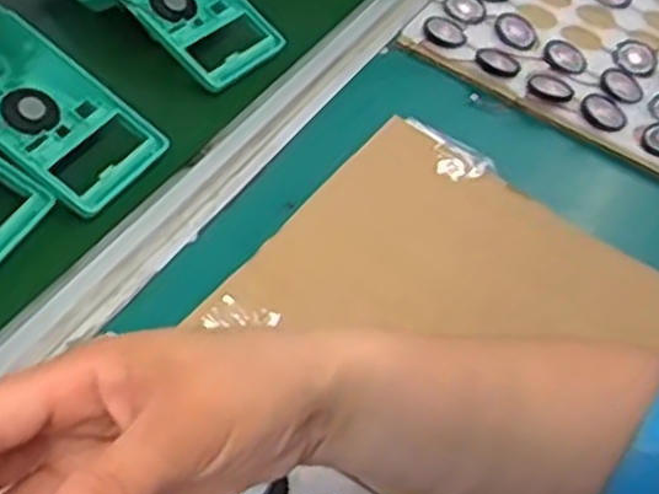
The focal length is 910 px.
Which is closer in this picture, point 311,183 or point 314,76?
point 311,183

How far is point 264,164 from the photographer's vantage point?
607 mm

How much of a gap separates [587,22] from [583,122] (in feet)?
0.46

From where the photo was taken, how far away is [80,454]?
1.026ft

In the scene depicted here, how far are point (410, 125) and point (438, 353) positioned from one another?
11.63 inches

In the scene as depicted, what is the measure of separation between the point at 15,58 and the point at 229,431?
428 millimetres

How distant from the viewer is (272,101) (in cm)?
66.1

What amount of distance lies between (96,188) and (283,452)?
0.980 feet

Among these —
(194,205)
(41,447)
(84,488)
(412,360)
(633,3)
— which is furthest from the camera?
(633,3)

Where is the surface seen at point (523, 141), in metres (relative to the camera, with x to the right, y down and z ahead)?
(0.147, -0.080, 0.686)

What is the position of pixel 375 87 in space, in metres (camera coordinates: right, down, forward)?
(0.034, -0.119, 0.676)

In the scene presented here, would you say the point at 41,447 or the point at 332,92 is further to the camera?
the point at 332,92

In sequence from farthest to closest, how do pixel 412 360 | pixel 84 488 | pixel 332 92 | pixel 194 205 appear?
pixel 332 92
pixel 194 205
pixel 412 360
pixel 84 488

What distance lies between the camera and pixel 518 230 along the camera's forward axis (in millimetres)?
602

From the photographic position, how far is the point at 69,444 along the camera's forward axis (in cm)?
30.8

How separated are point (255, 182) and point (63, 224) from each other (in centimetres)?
12.1

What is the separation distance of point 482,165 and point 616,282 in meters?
0.12

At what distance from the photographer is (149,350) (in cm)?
29.3

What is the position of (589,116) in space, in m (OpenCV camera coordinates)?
(0.199, -0.100, 0.688)

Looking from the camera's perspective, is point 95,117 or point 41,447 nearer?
point 41,447

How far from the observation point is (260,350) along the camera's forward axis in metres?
0.31

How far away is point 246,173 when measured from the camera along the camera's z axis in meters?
0.60

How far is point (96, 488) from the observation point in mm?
268
